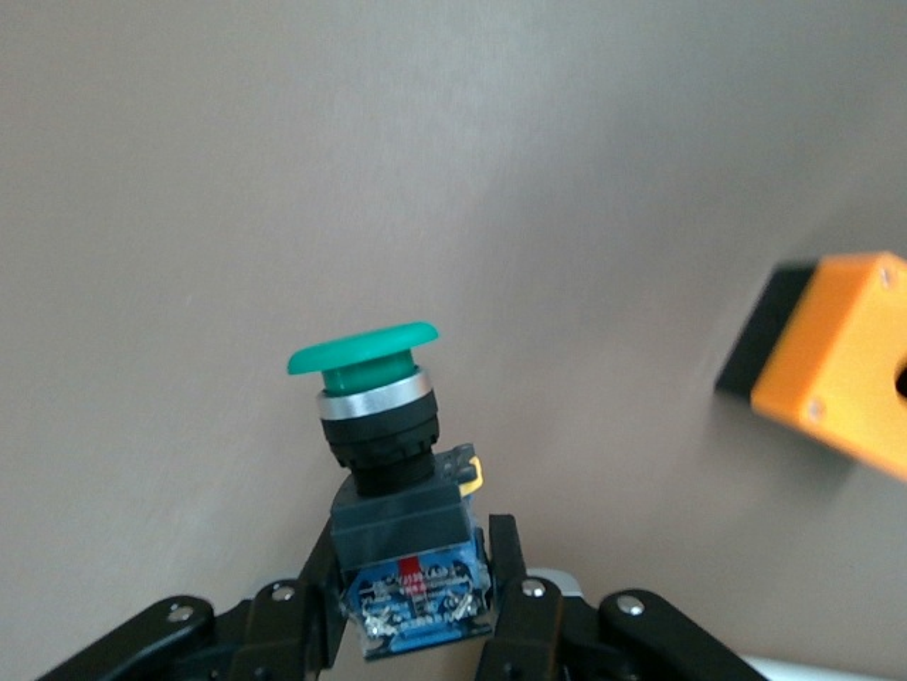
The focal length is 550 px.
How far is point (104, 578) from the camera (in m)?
0.264
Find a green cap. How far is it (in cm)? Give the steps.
Pixel: (370, 361)
Edges: (358, 335), (371, 388)
Apparent size = sqrt((371 - 358)^2 + (388 - 335)^2) = 55 px
Physical size: about 1.3 cm
Depth = focal length * physical size / apparent size = 550 * 1.3 / 55 = 13.0 cm
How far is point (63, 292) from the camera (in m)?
0.249
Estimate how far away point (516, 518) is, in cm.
27.4
